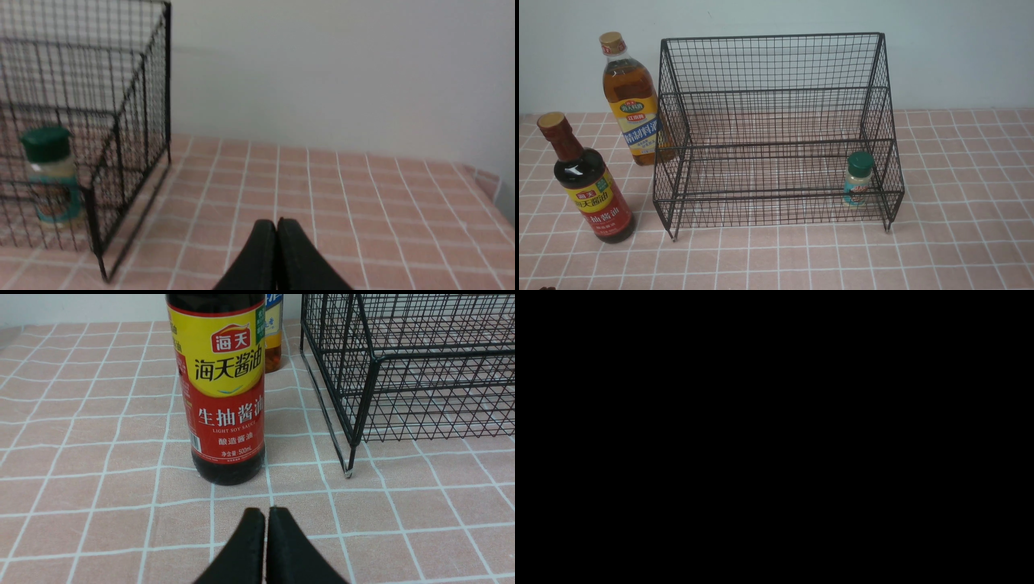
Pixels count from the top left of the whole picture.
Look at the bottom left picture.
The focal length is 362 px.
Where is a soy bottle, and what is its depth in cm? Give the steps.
Pixel: (221, 386)
Endpoints: (181, 389), (264, 389)
Apparent span = 264 - 181 = 83 px
Physical span ~ 5.6 cm
Depth = focal length * physical span / apparent span = 362 * 5.6 / 83 = 24.4 cm
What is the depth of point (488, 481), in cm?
31.6
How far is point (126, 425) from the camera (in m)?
0.37
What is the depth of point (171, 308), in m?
0.20
